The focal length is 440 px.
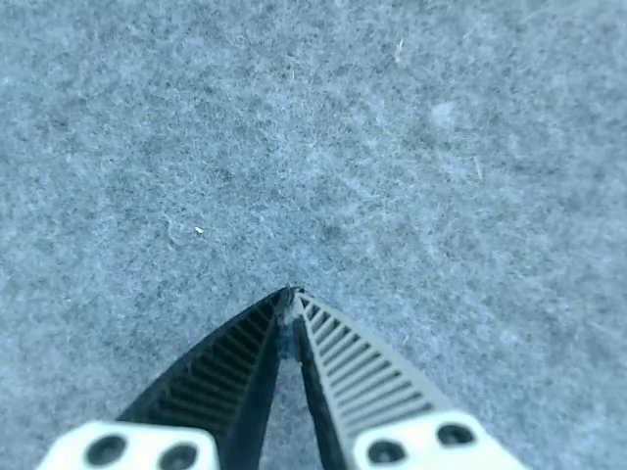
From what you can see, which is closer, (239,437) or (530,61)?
(239,437)

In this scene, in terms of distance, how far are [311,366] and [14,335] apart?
106 mm

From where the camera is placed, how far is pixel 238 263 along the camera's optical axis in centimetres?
13.5

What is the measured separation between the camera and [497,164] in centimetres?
12.5

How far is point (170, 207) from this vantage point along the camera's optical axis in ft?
0.459

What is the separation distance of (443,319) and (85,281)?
11.2cm

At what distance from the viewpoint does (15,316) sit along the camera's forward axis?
0.476 ft

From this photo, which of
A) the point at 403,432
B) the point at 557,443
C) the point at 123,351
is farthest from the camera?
the point at 123,351

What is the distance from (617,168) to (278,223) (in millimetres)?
95

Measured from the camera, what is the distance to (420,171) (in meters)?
0.128

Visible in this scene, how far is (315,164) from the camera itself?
0.433 feet

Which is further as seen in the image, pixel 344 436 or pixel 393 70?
pixel 393 70

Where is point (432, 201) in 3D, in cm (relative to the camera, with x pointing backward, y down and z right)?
(-12.7, -1.0, 3.4)

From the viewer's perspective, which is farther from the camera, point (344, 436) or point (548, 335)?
point (548, 335)

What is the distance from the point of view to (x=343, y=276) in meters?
0.129

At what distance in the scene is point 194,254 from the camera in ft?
0.452

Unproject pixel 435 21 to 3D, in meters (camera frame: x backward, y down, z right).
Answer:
(-0.128, -0.062, 0.035)

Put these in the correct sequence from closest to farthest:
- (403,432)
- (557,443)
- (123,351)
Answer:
(403,432) < (557,443) < (123,351)

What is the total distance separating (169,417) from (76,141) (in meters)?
0.104

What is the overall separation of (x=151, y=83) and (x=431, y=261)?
104 millimetres

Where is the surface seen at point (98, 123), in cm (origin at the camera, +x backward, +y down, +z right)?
(-14.5, -3.6, -7.0)

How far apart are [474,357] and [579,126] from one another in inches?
2.76

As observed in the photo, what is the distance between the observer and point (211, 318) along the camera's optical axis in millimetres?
136
